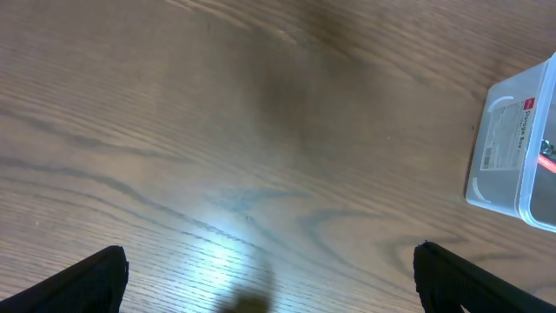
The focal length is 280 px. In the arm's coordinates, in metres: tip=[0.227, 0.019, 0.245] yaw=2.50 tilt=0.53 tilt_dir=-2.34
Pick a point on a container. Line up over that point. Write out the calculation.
Container: pixel (512, 181)
Going straight down, the gripper lands at: (263, 197)
Gap right in the image ≈ 0.249 m
Gap up in the image ≈ 0.025 m
Image right, in the arm's axes = (cos(yaw), sin(yaw)) = (cos(2.50), sin(2.50)) = (-0.801, 0.598)
Image up, in the arm's axes = (-sin(yaw), cos(yaw)) = (-0.598, -0.801)
Move = gap right · image right + gap up · image up = 0.249 · (-0.801, 0.598) + 0.025 · (-0.598, -0.801) = (-0.214, 0.129) m
Goal = tip + move = (0.227, 0.019) + (-0.214, 0.129) = (0.013, 0.148) m
Distance to move = √((-0.214)² + 0.129²) = 0.250 m
Already lined up (within 0.02 m)? 0.250 ≥ 0.02, so no
